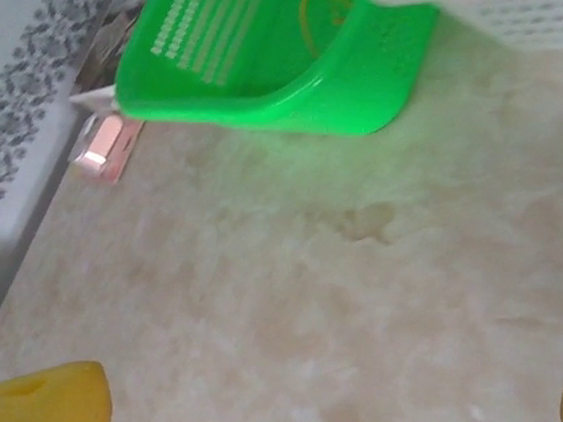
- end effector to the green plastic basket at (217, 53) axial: 40.5 cm
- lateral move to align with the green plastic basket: Left 10.3 cm
